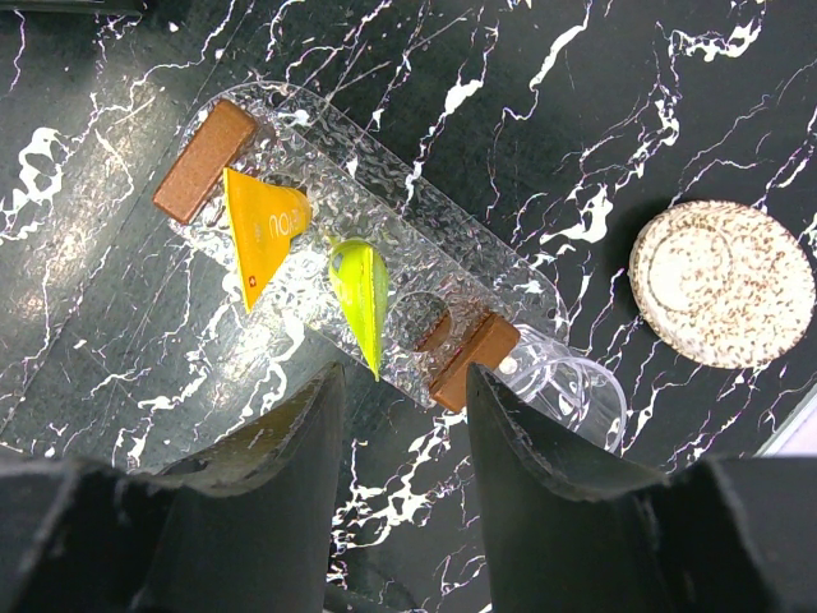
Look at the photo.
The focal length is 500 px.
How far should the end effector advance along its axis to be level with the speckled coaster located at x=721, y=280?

Approximately 17.5 centimeters.

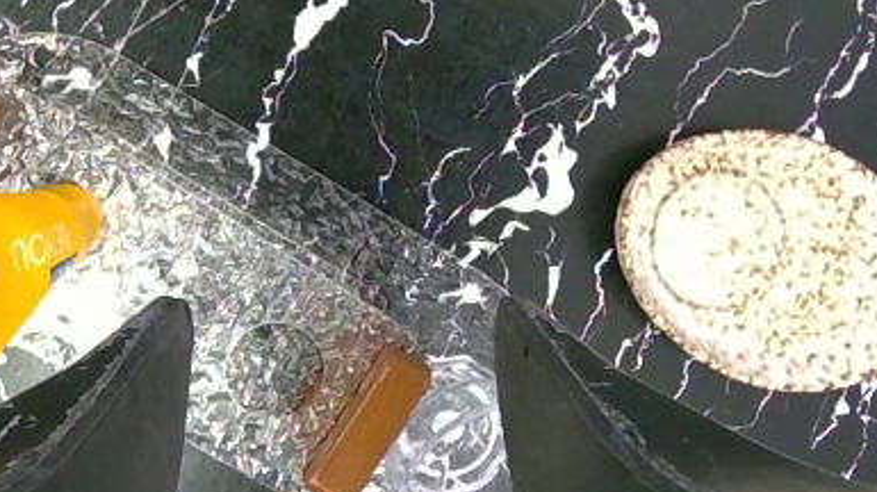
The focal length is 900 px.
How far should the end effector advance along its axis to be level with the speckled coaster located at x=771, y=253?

Approximately 17.0 centimeters.

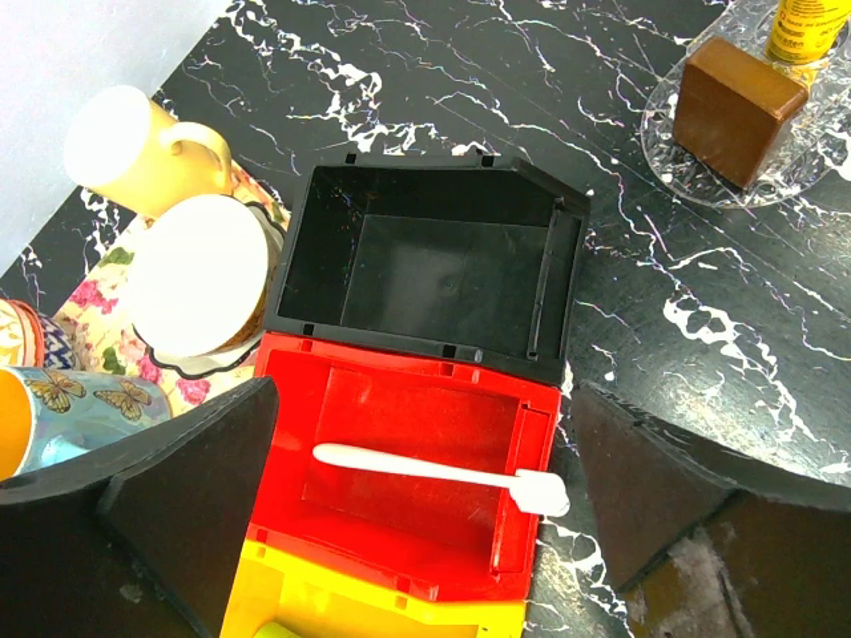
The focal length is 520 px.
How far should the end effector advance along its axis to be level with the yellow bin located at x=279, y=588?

Approximately 0.9 centimeters.

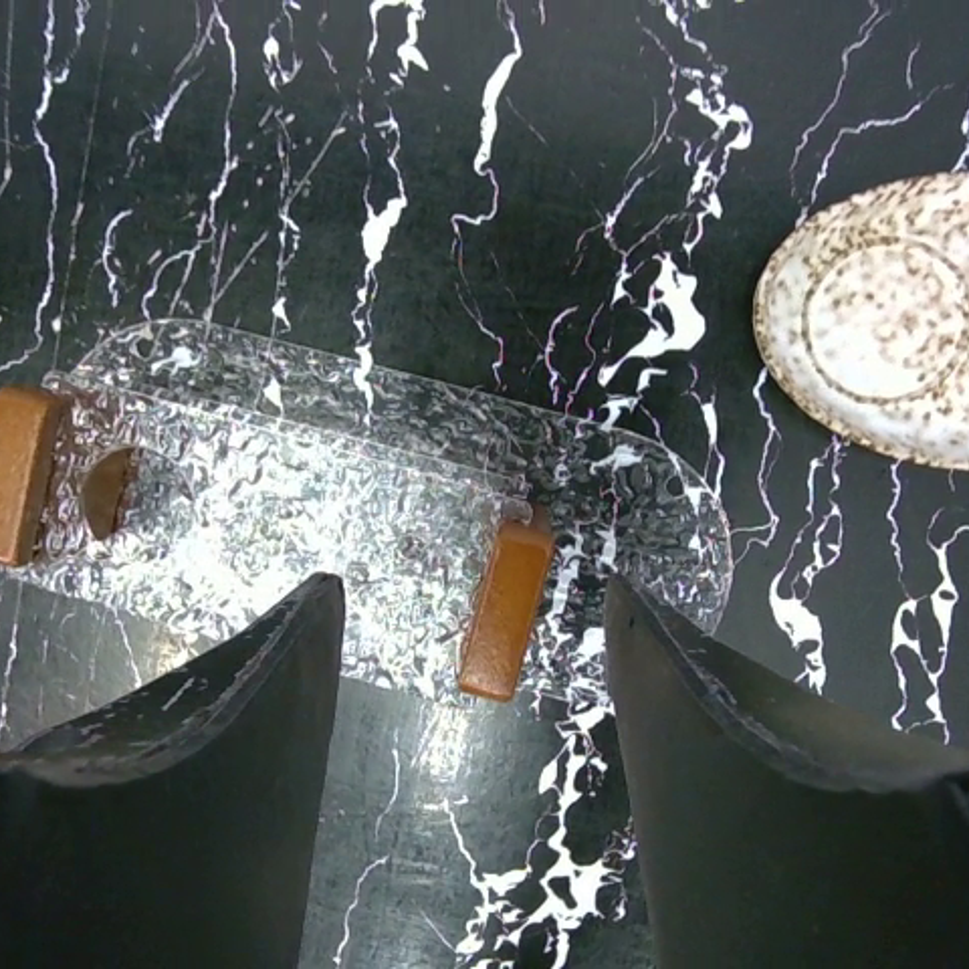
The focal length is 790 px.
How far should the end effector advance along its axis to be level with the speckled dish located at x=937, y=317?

Approximately 17.6 centimeters.

